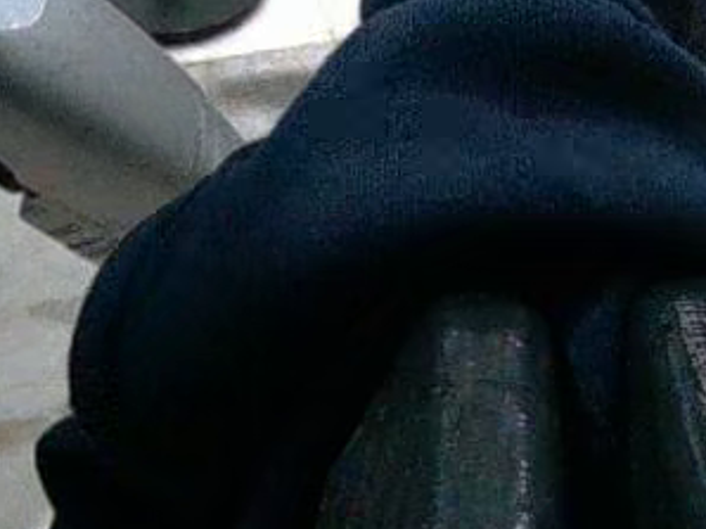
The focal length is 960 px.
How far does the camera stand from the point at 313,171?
0.087 meters

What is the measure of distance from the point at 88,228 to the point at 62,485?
1.053ft

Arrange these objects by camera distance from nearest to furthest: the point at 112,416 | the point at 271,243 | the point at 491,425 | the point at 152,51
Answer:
the point at 491,425, the point at 271,243, the point at 112,416, the point at 152,51

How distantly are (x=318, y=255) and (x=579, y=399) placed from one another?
0.081 ft

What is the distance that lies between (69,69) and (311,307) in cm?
32.4

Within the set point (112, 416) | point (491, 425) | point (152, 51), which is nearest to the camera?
point (491, 425)

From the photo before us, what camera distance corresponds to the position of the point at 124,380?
0.108 m

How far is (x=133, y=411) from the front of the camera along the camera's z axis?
0.347ft

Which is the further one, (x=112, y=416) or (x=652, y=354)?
(x=112, y=416)

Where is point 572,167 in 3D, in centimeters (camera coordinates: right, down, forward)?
(1.9, -0.8, 8.2)

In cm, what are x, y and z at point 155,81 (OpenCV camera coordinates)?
(-7.9, -7.4, 40.6)

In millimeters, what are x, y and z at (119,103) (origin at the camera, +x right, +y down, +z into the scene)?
(-90, -63, 393)

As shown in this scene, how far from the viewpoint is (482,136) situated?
84 millimetres

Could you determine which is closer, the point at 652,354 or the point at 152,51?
the point at 652,354

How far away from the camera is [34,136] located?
1.269 ft

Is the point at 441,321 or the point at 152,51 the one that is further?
the point at 152,51

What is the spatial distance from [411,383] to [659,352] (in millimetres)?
19

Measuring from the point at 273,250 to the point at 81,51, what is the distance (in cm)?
32.5

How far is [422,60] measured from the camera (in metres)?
0.089

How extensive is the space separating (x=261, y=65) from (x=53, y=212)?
3.225ft

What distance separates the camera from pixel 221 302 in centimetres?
9.0

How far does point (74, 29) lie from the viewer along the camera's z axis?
0.385 m

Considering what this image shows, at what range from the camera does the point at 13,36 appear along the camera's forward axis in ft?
1.210
